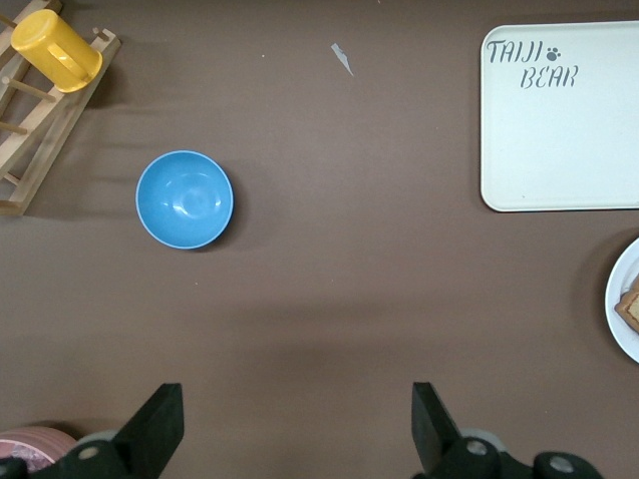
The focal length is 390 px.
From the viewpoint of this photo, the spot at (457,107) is 56.4 cm away.
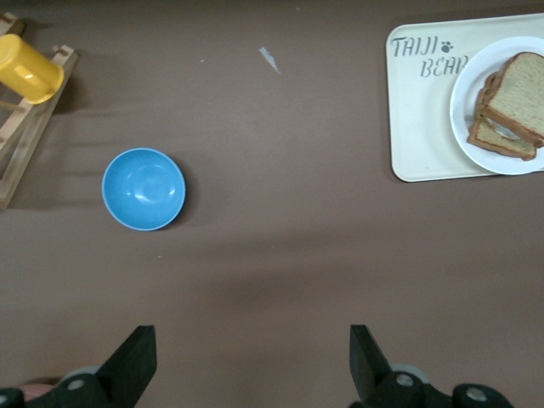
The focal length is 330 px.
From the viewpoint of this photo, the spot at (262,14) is 55.3 cm away.
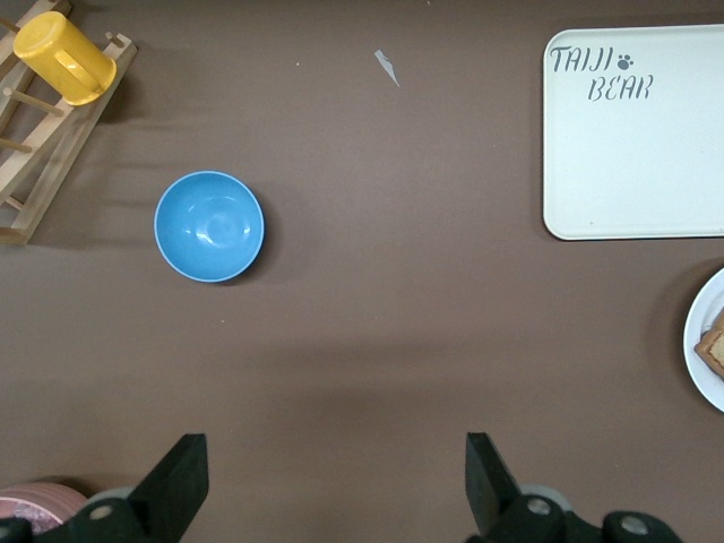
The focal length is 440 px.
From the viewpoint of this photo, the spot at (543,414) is 58.7 cm away.
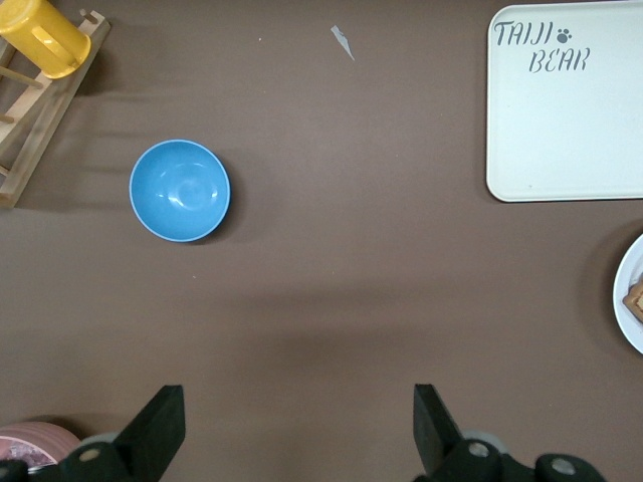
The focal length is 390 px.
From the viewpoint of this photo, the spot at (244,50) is 54.0 cm away.
